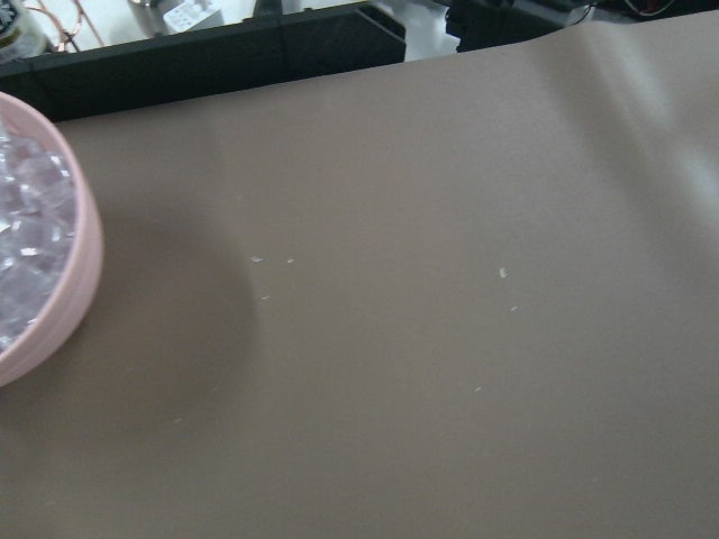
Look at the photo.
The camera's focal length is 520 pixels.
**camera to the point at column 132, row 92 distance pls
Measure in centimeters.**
Approximately 40.4 cm.

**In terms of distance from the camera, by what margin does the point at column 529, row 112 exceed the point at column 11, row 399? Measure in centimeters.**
Around 9.4 cm, I think.

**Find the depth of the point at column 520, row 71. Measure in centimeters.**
That's 44.3 cm.

